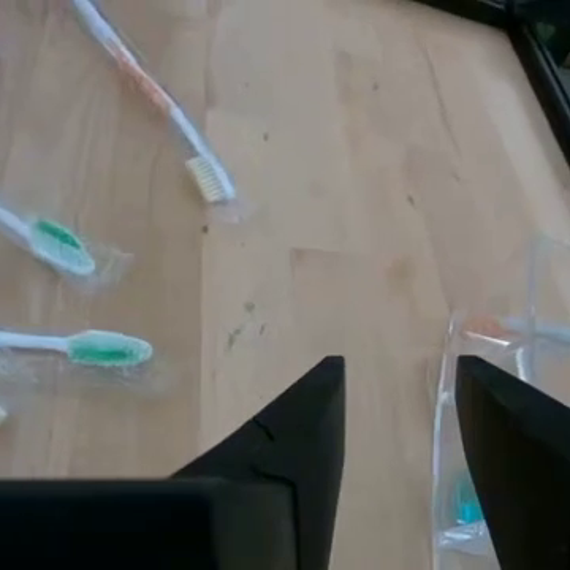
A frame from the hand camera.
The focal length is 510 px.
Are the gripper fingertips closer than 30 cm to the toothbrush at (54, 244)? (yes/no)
yes
